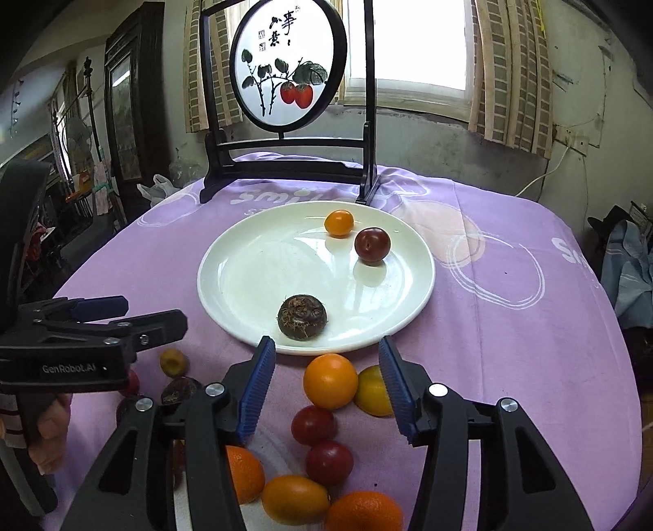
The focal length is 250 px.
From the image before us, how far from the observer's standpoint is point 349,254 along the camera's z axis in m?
0.308

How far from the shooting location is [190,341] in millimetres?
219

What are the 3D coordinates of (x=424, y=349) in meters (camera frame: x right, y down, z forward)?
(0.086, 0.064, 0.207)

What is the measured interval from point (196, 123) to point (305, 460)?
123.2 cm

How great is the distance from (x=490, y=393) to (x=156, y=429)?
0.226 m

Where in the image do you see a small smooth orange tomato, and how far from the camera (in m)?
[338,223], 0.321 m

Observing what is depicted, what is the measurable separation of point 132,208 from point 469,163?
2072 millimetres

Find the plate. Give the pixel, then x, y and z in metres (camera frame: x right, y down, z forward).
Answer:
[228,294], at (-0.106, 0.018, 0.255)

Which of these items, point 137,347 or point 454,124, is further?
point 454,124

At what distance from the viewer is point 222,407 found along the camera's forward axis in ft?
0.229

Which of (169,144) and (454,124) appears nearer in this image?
(454,124)

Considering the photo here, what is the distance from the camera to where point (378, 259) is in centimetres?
27.8

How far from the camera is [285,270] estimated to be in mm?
290

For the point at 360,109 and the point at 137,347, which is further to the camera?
the point at 360,109

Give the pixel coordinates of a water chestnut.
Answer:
(302, 316)

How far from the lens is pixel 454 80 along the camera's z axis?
26.47 inches

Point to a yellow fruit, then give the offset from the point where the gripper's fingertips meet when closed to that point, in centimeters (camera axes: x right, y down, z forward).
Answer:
(374, 391), offset (3.0, 4.0, 2.8)

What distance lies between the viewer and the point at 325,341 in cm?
20.9

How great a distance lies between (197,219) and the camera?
407mm

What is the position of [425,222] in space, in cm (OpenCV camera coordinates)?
(14.7, -8.3, 35.2)

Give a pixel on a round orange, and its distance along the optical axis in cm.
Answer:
(330, 382), 14.8 cm

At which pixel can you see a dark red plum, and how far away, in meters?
(372, 244), 0.271 meters

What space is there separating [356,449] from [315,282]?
6.90 inches
